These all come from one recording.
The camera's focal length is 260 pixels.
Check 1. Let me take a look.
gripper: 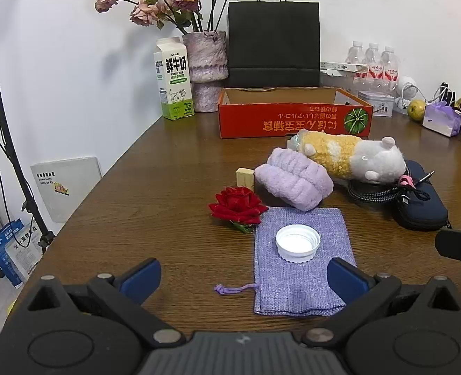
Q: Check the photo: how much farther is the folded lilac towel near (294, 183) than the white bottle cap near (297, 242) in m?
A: Around 0.04 metres
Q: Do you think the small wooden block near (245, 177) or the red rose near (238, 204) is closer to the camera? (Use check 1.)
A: The red rose
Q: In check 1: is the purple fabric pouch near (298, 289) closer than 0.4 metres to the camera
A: Yep
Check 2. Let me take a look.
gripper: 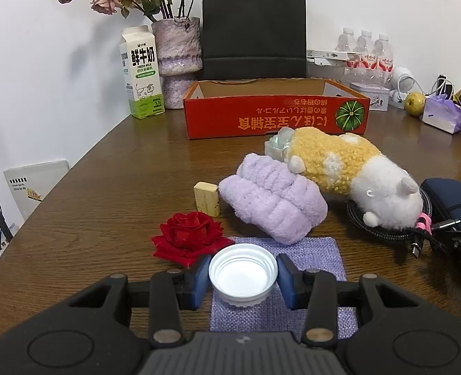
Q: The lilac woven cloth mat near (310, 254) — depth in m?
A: Around 0.20 metres
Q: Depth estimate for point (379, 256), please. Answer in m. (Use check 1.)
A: Around 0.22 metres
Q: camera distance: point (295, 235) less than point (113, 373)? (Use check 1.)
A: Nope
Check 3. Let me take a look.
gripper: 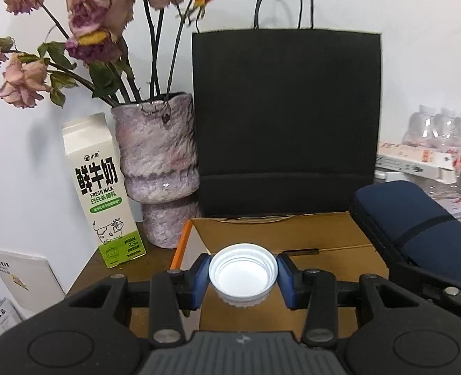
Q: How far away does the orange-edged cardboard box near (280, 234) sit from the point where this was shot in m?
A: Around 0.38 metres
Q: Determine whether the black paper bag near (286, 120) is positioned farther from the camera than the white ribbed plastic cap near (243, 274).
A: Yep
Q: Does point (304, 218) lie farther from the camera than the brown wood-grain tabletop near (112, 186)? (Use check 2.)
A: Nope
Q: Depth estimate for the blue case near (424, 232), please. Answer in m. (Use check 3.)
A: Around 0.13 metres
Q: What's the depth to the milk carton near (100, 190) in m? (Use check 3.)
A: Around 0.34 metres
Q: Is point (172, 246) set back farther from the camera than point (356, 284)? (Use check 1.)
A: Yep
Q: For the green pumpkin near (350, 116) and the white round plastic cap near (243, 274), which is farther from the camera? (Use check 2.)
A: The green pumpkin
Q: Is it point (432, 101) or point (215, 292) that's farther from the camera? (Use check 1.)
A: Point (432, 101)
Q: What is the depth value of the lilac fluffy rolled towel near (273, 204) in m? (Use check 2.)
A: Around 0.19 metres
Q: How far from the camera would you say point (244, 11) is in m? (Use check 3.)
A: Around 0.37 metres
